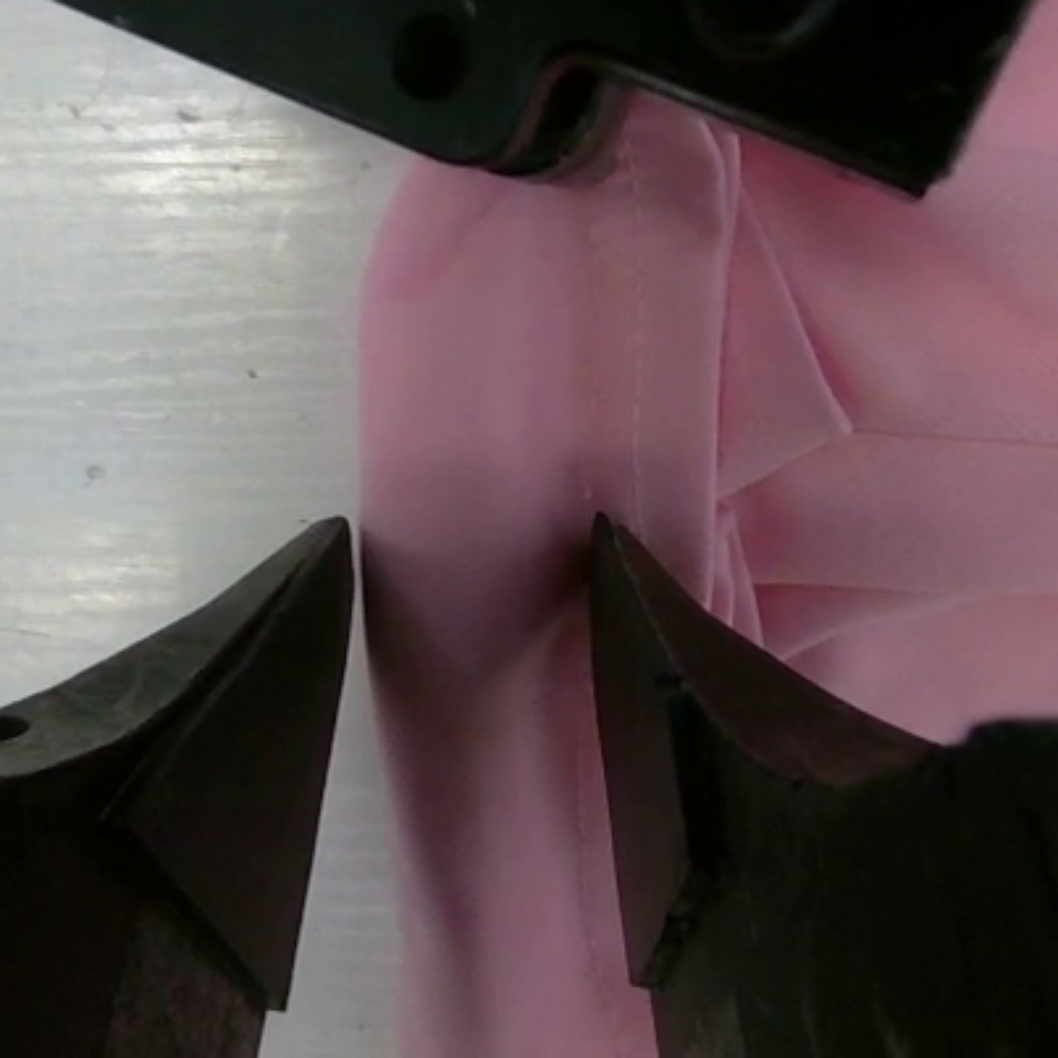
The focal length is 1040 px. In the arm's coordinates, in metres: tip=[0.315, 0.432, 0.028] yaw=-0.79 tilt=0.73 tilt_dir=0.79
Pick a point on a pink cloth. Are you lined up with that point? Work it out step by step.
Pink cloth: pixel (983, 442)
Spot straight below the gripper: (467, 550)
Gap right in the image ≈ 0.076 m
Gap up in the image ≈ 0.015 m
Image right, in the arm's axes = (cos(yaw), sin(yaw)) = (cos(-0.79), sin(-0.79)) = (0.704, -0.710)
Image up, in the arm's axes = (-sin(yaw), cos(yaw)) = (0.710, 0.704)
Move = gap right × image right + gap up × image up = 0.076 × (0.704, -0.710) + 0.015 × (0.710, 0.704) = (0.064, -0.043) m
Target = tip + move = (0.315, 0.432) + (0.064, -0.043) = (0.379, 0.389) m
Distance to move = √(0.064² + (-0.043)²) = 0.077 m
Lined up (within 0.02 m)? 0.077 ≥ 0.02, so no
